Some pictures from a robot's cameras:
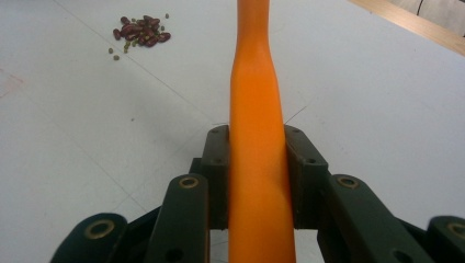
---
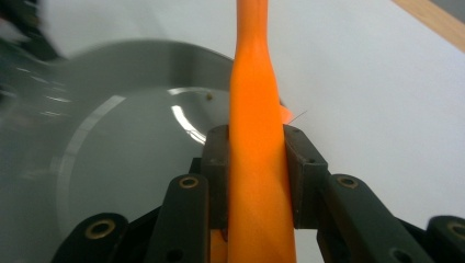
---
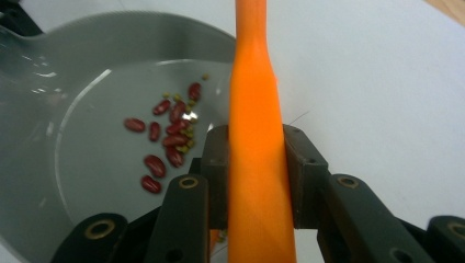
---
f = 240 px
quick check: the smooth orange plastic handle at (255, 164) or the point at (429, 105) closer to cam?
The smooth orange plastic handle at (255, 164).
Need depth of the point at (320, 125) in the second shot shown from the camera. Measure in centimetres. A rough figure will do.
20 cm.
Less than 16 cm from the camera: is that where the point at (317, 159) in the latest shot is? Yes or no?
Yes.
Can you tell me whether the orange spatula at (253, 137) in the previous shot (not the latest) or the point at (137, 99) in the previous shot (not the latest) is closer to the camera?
The orange spatula at (253, 137) in the previous shot (not the latest).
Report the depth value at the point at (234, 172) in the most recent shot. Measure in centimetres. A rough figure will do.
9 cm.
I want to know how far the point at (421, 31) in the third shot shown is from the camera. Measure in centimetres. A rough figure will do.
25 cm.
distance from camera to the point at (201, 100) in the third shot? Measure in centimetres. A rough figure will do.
18 cm.
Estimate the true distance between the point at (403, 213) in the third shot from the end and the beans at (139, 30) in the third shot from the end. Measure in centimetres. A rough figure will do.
31 cm.
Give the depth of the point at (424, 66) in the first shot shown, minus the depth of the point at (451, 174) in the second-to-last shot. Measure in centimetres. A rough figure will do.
11 cm.
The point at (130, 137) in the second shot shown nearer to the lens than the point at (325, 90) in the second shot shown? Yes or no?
Yes.
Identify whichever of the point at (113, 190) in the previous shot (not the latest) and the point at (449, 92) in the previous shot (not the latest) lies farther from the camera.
The point at (449, 92) in the previous shot (not the latest).
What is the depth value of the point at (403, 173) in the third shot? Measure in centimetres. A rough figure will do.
17 cm.
